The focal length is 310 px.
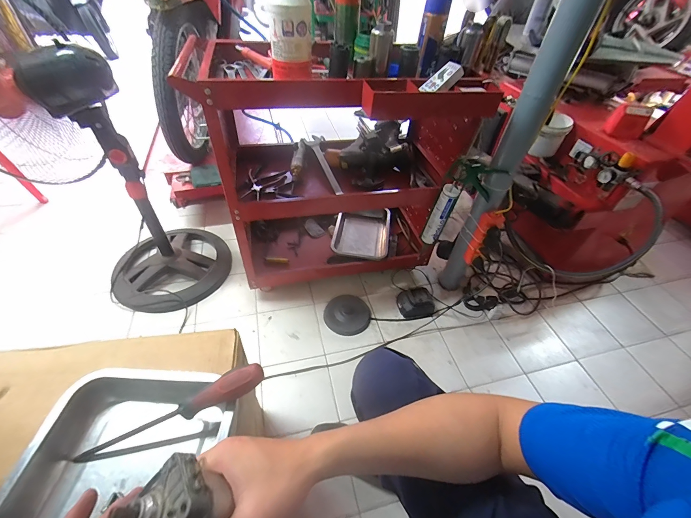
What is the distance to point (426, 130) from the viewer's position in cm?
103.1

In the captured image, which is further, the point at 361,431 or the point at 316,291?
the point at 316,291

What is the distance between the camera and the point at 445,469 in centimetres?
32.3

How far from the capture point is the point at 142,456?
14.91 inches

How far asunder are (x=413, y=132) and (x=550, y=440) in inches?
39.68

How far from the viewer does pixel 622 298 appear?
1129 mm

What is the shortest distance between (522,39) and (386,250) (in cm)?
93.1

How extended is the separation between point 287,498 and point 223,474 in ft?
0.192

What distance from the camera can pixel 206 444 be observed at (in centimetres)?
38.2

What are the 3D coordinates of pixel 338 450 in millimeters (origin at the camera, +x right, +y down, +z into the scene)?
(-6, 184, 295)

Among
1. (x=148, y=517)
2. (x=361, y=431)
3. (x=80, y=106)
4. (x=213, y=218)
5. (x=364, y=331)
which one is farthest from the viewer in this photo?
(x=213, y=218)

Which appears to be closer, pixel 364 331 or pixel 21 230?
pixel 364 331

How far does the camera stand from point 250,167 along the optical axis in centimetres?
98.0

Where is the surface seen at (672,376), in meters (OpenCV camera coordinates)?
(0.974, 0.350, 0.912)

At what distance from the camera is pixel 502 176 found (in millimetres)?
810

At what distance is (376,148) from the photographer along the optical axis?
102.1 cm

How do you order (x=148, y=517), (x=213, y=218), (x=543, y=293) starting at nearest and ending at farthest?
(x=148, y=517)
(x=543, y=293)
(x=213, y=218)

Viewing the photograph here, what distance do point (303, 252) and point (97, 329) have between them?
0.692m

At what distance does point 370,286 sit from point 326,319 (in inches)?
8.86

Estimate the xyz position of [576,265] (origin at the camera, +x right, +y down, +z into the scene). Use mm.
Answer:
(959, 27, 1273)

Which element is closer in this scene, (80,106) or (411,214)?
(80,106)

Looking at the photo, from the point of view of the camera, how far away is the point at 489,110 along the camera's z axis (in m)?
0.695

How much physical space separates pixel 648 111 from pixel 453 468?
1.119 metres
